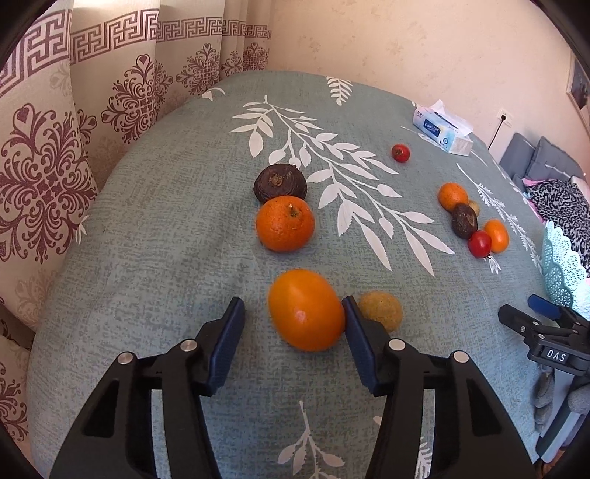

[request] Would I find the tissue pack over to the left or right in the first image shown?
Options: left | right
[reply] right
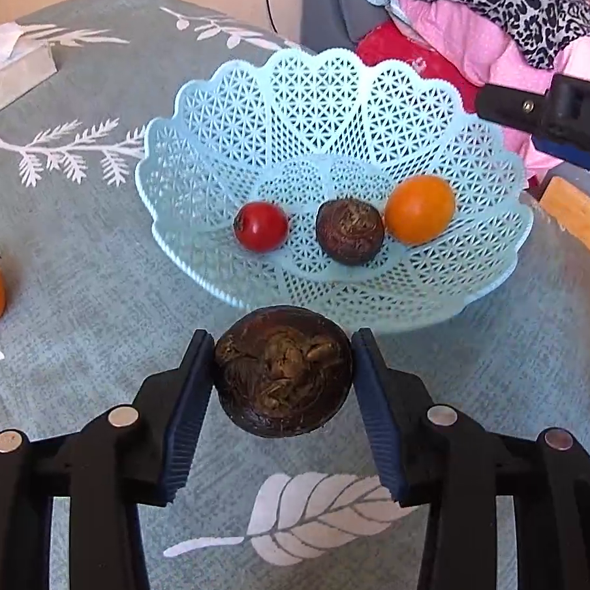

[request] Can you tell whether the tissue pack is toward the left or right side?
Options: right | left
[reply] left
